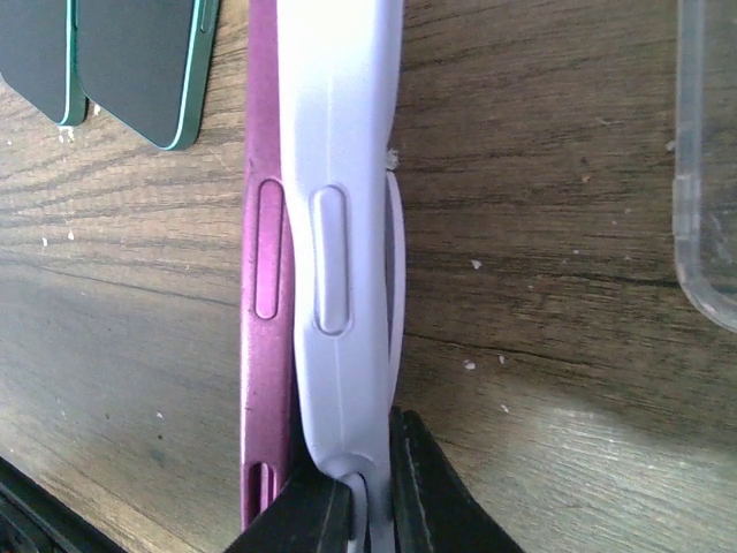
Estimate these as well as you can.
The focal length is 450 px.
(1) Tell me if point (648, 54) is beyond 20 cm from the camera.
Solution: no
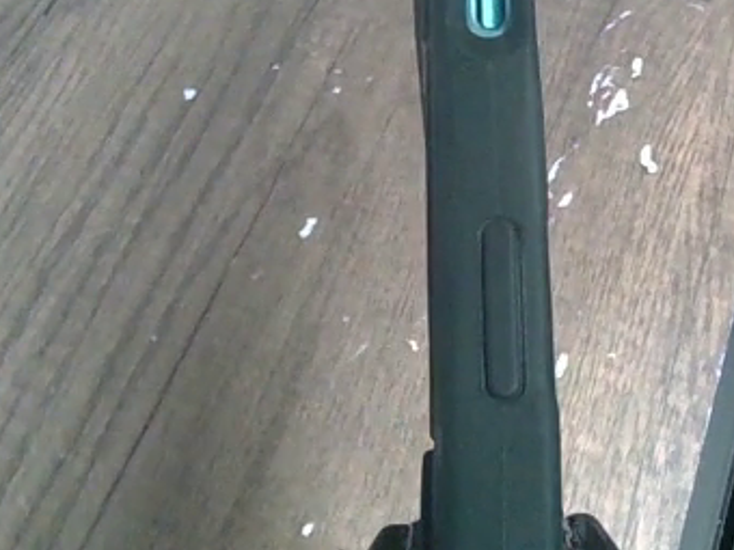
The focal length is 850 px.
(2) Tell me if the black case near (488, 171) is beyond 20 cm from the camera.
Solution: no
